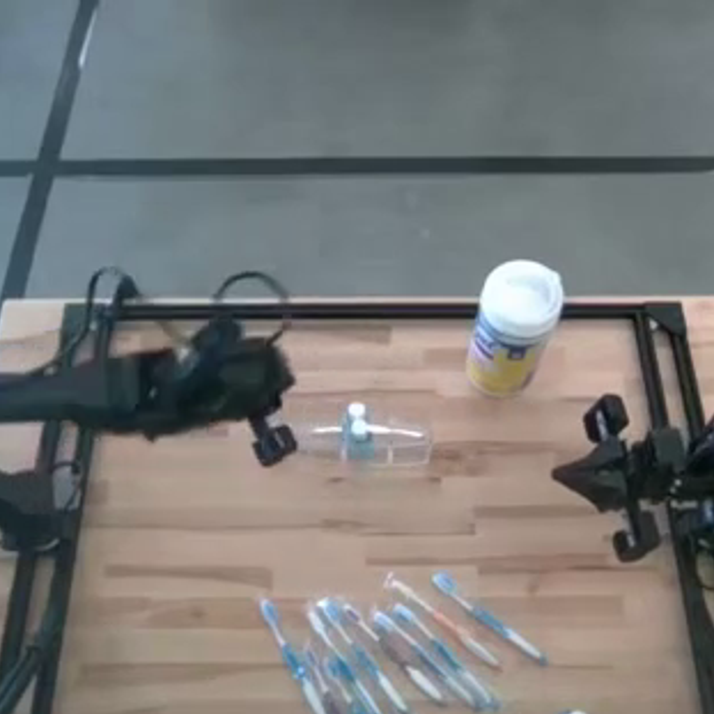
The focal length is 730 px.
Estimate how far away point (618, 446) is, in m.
0.834
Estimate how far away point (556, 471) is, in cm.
82.0
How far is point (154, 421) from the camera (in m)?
0.736
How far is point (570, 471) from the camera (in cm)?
82.6
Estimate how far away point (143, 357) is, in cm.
75.6
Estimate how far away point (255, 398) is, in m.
0.821
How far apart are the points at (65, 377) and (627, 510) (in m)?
0.613
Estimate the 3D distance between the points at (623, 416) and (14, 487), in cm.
73.3
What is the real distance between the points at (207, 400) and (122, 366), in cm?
9.2
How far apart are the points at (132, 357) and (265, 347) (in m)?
0.140
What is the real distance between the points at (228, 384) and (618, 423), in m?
0.456
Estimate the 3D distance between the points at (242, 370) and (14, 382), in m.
0.217
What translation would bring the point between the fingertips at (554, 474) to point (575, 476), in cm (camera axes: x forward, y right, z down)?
-0.6, 2.1, 0.2
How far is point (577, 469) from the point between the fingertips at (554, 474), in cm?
2.7
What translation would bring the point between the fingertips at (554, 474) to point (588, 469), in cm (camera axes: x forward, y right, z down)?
1.3, 4.3, -0.4
